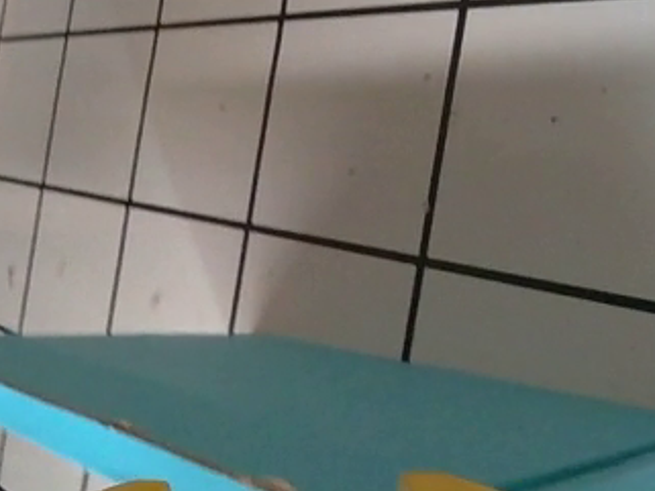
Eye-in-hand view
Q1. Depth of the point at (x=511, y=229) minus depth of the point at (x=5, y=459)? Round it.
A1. That's about -0.22 meters.

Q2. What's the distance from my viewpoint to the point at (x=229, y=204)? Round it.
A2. I'd estimate 0.39 meters.

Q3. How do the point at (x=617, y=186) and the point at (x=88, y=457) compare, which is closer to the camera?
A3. Pretty sure it's the point at (x=88, y=457).

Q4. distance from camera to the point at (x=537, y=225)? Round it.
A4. 0.28 meters from the camera.

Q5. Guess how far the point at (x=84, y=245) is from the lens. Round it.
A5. 0.47 meters or so.

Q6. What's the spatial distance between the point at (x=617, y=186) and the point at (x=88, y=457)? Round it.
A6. Around 0.18 meters, point to point.

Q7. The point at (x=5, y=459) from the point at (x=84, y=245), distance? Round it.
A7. Around 0.16 meters.

